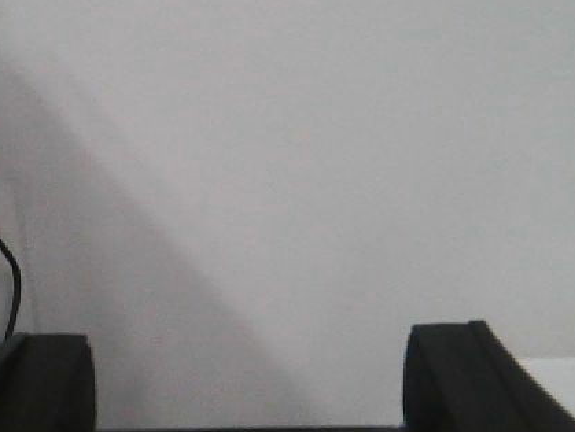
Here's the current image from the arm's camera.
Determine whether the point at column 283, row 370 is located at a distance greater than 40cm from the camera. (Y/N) Y
